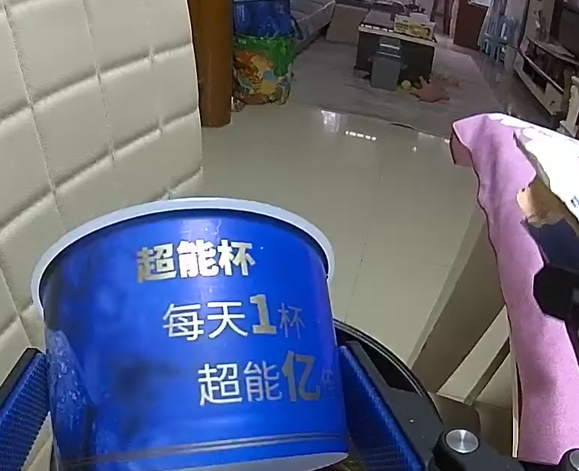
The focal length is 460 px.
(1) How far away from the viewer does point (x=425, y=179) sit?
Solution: About 2.07 meters.
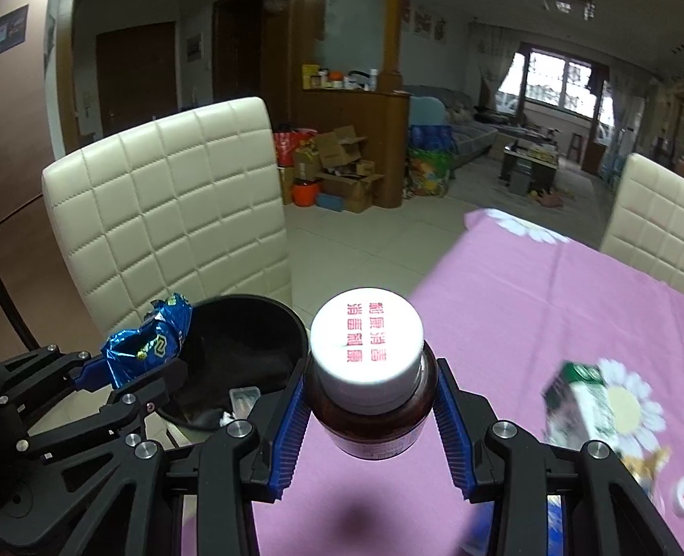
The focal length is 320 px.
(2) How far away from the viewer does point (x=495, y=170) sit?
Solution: About 3.37 meters.
